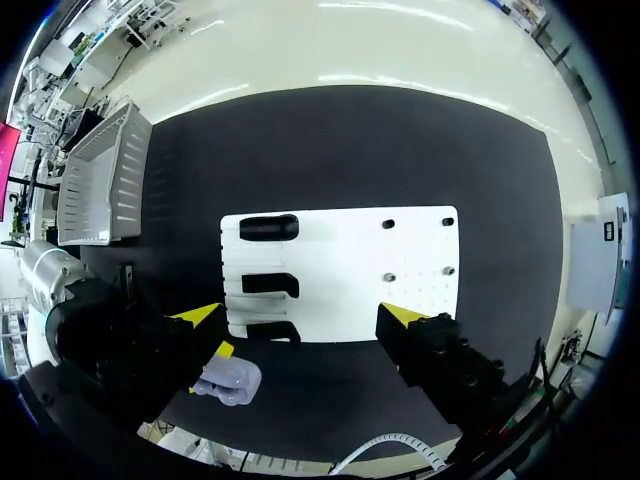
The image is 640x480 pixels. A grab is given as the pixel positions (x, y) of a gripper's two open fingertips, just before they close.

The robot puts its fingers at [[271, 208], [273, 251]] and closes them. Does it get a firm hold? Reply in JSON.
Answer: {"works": true}

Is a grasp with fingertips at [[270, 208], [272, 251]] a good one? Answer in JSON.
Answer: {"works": true}

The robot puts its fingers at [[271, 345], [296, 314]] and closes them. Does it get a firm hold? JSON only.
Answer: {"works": true}

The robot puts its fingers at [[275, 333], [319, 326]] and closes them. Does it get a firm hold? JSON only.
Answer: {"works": false, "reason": "finger_hits_object"}

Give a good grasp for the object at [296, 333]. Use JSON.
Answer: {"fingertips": [[275, 313], [277, 343]]}

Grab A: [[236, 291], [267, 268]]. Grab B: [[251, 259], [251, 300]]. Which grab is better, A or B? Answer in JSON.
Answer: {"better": "B", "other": "slips"}

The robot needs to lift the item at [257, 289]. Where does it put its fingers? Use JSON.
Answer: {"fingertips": [[273, 262], [273, 299]]}

